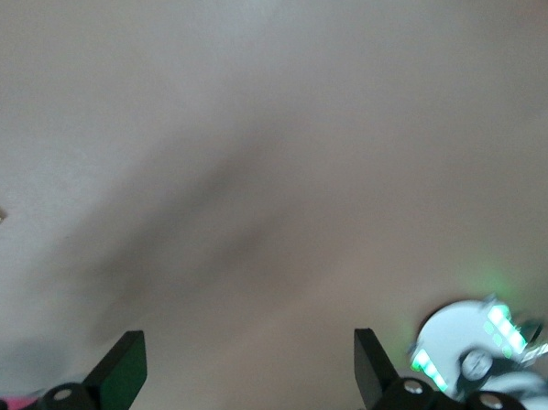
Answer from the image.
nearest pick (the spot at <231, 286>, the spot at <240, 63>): the spot at <240, 63>
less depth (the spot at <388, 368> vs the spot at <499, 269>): the spot at <388, 368>
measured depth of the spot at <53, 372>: 63.9 cm
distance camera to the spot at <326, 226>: 54.8 cm
